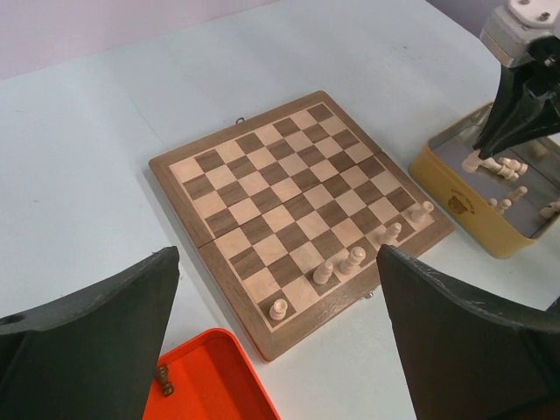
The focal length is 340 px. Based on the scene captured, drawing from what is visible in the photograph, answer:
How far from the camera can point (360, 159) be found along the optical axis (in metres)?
0.471

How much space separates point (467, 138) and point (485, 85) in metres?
0.161

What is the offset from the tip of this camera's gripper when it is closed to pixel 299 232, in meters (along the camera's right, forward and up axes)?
(0.022, 0.256, -0.006)

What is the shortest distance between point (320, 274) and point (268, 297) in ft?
0.200

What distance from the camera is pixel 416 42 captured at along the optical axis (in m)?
0.669

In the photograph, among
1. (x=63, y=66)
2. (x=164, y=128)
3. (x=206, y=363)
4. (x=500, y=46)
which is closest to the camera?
(x=500, y=46)

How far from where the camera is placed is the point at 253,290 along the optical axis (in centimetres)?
36.5

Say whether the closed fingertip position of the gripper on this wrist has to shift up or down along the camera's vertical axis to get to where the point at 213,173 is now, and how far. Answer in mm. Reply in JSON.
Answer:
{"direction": "up", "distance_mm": 67}

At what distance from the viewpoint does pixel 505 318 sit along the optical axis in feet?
0.246

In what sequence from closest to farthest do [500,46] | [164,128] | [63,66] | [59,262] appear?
[500,46] → [59,262] → [164,128] → [63,66]

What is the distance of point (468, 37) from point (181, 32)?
1.879 feet

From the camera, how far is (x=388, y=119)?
0.554 m

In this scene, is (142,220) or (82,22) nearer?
(142,220)

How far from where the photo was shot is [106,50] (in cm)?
55.6

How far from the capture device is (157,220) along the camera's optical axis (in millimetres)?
420

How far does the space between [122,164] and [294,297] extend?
0.288 meters

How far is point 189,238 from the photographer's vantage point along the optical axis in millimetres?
392

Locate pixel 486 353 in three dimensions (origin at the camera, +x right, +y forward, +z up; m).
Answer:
(0.043, 0.072, -0.030)

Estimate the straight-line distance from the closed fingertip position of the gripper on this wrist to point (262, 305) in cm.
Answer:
22.4

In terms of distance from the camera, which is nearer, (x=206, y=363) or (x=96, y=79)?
(x=206, y=363)

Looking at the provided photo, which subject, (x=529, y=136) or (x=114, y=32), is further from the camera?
(x=114, y=32)

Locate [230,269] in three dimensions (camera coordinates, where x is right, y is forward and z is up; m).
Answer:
(-0.057, 0.373, -0.063)

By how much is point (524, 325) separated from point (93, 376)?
0.320ft

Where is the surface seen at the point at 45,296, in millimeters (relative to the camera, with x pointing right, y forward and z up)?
(-254, 362, -90)

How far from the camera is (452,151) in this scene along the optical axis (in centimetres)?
52.7

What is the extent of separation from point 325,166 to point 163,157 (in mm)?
213

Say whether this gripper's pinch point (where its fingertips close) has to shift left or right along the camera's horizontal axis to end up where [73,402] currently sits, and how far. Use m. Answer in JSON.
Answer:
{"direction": "left", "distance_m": 0.044}
